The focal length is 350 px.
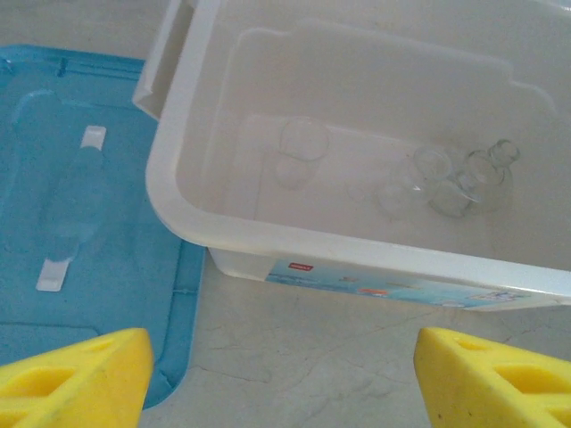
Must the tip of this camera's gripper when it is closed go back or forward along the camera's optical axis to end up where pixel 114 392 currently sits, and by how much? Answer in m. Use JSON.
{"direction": "back", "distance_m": 0.019}

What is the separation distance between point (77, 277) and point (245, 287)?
14.2cm

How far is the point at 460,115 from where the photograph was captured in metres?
0.360

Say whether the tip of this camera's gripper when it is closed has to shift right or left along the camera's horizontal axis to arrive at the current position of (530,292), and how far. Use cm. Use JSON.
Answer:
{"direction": "right", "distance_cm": 11.8}

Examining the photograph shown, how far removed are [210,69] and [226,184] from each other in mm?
147

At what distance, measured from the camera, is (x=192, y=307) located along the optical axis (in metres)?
0.297

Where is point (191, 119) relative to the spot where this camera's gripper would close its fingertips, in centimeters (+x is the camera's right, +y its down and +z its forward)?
(-4.7, -8.5, 8.9)

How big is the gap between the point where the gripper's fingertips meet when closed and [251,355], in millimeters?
218

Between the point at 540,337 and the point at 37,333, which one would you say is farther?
the point at 540,337

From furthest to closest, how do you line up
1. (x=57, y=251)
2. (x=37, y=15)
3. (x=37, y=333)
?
(x=37, y=15), (x=57, y=251), (x=37, y=333)

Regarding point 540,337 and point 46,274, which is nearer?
point 46,274

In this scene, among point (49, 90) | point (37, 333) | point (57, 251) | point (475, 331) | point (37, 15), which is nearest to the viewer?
point (37, 333)

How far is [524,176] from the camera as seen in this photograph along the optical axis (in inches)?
13.18

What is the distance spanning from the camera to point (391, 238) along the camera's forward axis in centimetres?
35.4

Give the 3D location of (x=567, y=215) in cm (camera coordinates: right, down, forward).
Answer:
(23.6, 0.0, 28.4)

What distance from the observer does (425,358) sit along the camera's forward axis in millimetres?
87

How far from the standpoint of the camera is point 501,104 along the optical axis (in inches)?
13.48

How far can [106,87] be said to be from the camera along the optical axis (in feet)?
1.220

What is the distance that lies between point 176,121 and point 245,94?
0.633 ft

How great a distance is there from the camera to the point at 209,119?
22.3 centimetres

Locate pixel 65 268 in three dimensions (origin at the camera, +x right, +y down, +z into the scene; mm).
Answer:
(-182, 45, 294)

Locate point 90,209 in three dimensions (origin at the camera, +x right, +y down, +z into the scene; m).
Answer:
(-0.173, -0.005, 0.318)

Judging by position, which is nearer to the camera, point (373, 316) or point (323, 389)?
point (323, 389)

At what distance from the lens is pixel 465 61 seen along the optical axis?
0.307 m

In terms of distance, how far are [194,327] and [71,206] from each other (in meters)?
0.158

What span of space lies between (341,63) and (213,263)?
217 mm

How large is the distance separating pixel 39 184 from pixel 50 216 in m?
0.036
